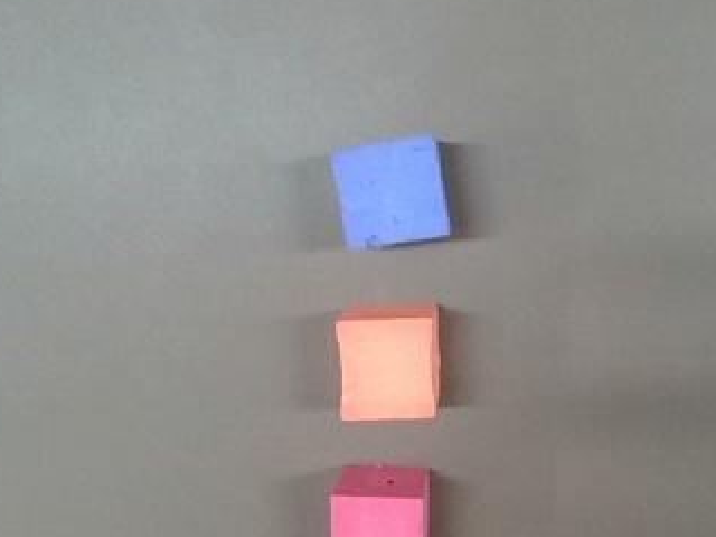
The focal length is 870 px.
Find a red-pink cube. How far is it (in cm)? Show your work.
Location: (379, 500)
Endpoints: (332, 524), (428, 524)
Apparent size = 428 - 332 = 96 px
Physical size ≈ 6.2 cm
Depth = focal length × physical size / apparent size = 870 × 6.2 / 96 = 56.2 cm
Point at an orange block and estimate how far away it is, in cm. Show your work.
Location: (390, 350)
Endpoints: (386, 308), (391, 420)
Apparent size = √((391 - 386)² + (420 - 308)²) = 112 px
Physical size ≈ 7.0 cm
Depth = focal length × physical size / apparent size = 870 × 7.0 / 112 = 54.4 cm
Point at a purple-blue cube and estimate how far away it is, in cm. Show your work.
Location: (390, 182)
Endpoints: (340, 201), (444, 184)
Apparent size = √((444 - 340)² + (201 - 184)²) = 105 px
Physical size ≈ 6.2 cm
Depth = focal length × physical size / apparent size = 870 × 6.2 / 105 = 51.4 cm
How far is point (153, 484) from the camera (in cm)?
61.9
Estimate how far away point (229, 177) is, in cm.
57.2
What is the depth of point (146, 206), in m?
0.578
